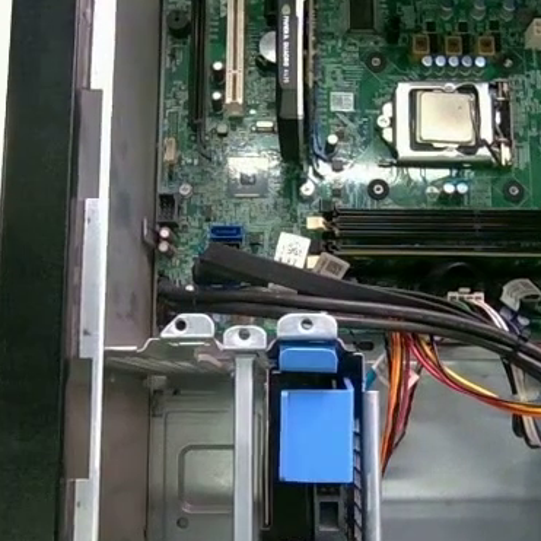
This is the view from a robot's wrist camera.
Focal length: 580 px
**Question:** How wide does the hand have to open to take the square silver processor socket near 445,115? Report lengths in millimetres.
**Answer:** Around 33 mm across.

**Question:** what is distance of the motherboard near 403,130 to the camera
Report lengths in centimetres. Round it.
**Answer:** That's 31 cm.

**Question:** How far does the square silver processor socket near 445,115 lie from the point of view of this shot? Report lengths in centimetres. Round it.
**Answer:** Roughly 31 cm from the viewpoint.

